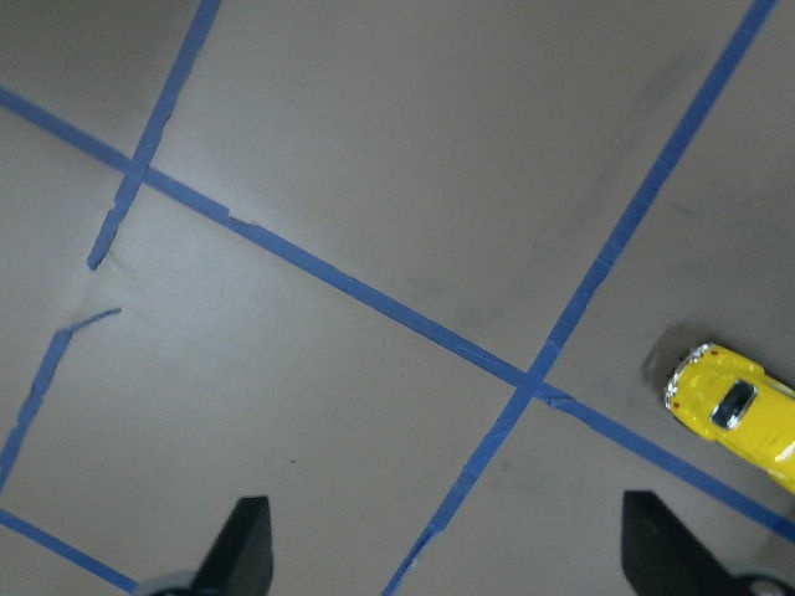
1. Should the end effector go left or right so it's aligned with the car? Tell me briefly.
Right, as far as I can tell.
2. How much more must the gripper move forward for its fingers to be level with the car? Tell me briefly.
13.0cm along the approach axis.
